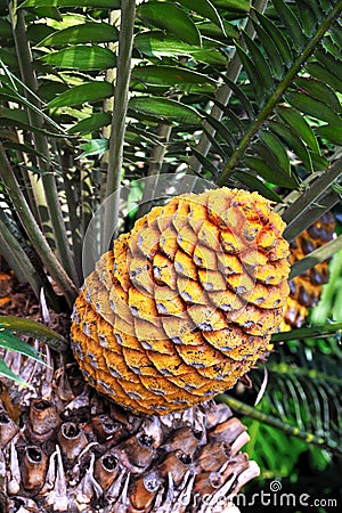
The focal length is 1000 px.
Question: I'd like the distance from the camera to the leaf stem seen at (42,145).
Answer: about 1.52 m

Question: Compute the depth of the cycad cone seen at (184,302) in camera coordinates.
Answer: about 1.36 m

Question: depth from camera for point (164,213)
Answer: about 1.38 m

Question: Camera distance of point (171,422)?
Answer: about 1.58 m

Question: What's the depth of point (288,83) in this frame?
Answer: about 1.44 m

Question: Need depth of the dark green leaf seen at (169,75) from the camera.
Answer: about 1.44 m

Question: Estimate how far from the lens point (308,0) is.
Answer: about 1.38 m

